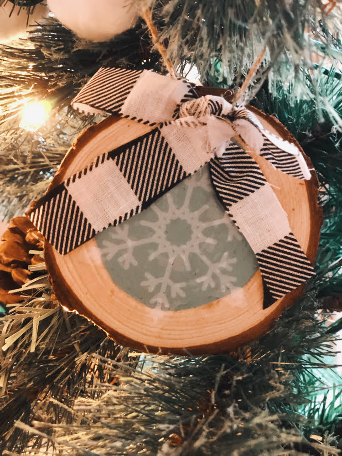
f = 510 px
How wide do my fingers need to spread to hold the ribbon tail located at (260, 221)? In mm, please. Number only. 14
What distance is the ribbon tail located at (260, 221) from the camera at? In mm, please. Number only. 158
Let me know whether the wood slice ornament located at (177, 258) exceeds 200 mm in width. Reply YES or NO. NO
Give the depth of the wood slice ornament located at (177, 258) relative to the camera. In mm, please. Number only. 158
